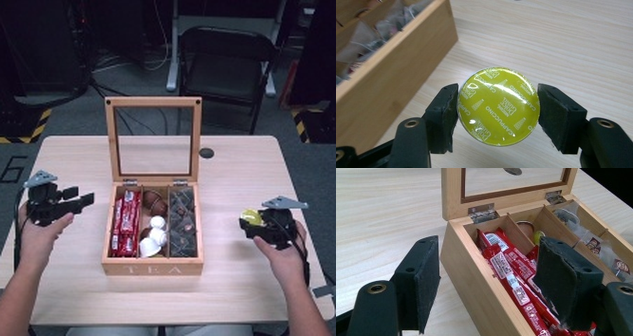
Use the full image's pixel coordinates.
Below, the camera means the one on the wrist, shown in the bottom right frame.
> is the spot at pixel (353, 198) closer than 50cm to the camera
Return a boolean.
true
